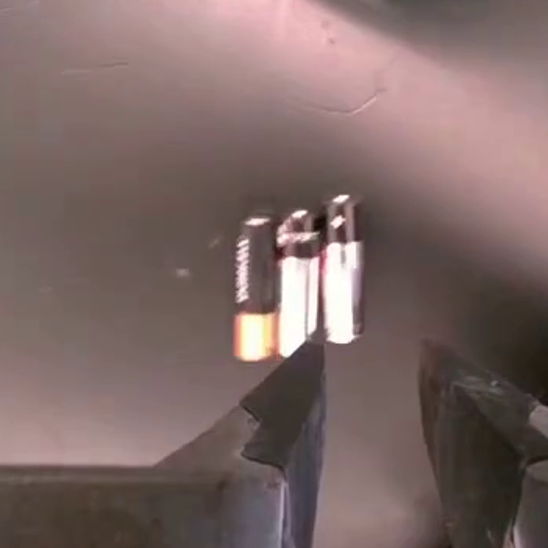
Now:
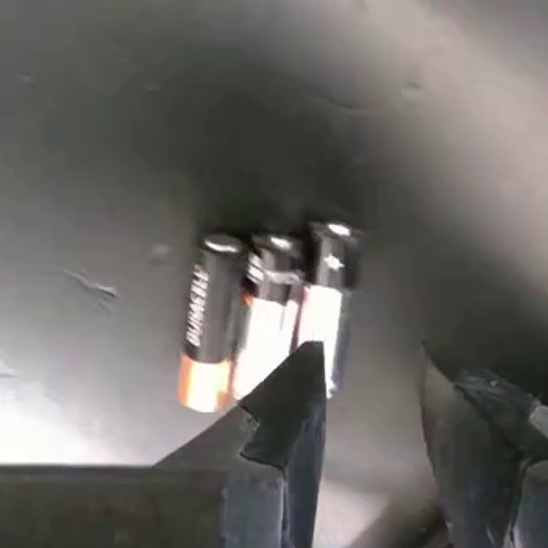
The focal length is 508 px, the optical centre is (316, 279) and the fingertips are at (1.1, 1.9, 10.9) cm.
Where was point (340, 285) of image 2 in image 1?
[351, 240]
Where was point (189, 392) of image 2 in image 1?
[241, 342]
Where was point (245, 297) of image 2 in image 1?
[277, 259]
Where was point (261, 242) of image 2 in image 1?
[285, 216]
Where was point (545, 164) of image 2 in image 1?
[503, 138]
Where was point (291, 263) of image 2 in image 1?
[309, 224]
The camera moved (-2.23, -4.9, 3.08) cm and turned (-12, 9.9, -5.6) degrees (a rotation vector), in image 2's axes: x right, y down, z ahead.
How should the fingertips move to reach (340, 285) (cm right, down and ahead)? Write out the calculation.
Match in image 1: (351, 240)
Lens distortion: small
With the camera's turn undone = (351, 240) rotated by (12, -9.9, 5.6) degrees = (272, 129)
Disparity in y = 129 - 285 = -156 px
Pixels from centre = 129 - 279 = -150 px
Depth = (focal length · move down - pixels from centre · move ahead) / disparity = (508 · (-4.9) - (-150) · 3.08) / (-156) = (-2489.2 - (-462)) / (-156) = -2027.2 / (-156) = 13.0 cm
Right of the camera = (x - centre x) · depth / focal length = (340 - 316) · 13.0 / 508 = 0.6 cm
Down from the camera = (y - centre y) · depth / focal length = (285 - 279) · 13.0 / 508 = 0.2 cm
From the fingertips = (right, down, depth) - fingertips = (0.6, 0.2, 13.0) - (1.1, 1.9, 10.9) = (-0.5, -1.7, 2.1) cm
If I closed now, would that point be between the fingertips? no
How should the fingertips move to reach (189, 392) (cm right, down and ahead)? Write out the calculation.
Match in image 1: (241, 342)
Lens distortion: small
With the camera's turn undone = (241, 342) rotated by (12, -9.9, 5.6) degrees = (147, 223)
Disparity in y = 223 - 392 = -169 px
Pixels from centre = 223 - 279 = -56 px
Depth = (focal length · move down - pixels from centre · move ahead) / disparity = (508 · (-4.9) - (-56) · 3.08) / (-169) = (-2489.2 - (-172.48)) / (-169) = -2316.72 / (-169) = 13.7 cm
Right of the camera = (x - centre x) · depth / focal length = (189 - 316) · 13.7 / 508 = -3.4 cm
Down from the camera = (y - centre y) · depth / focal length = (392 - 279) · 13.7 / 508 = 3.0 cm
From the fingertips = (right, down, depth) - fingertips = (-3.4, 3.0, 13.7) - (1.1, 1.9, 10.9) = (-4.5, 1.1, 2.8) cm
If I closed now, would that point be between the fingertips? no
